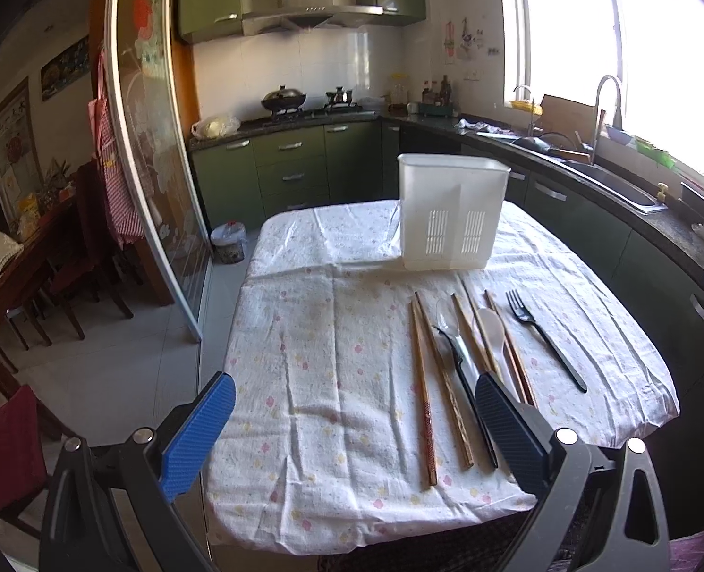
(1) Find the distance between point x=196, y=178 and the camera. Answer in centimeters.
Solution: Around 164.7 centimeters
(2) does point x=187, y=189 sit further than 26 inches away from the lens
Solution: Yep
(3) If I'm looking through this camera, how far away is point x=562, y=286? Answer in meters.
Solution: Around 0.371 meters
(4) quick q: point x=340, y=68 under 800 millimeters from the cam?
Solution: Nope
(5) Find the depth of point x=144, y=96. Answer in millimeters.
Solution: Around 831 millimeters
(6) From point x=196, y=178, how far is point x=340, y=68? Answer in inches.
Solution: Around 56.4 inches
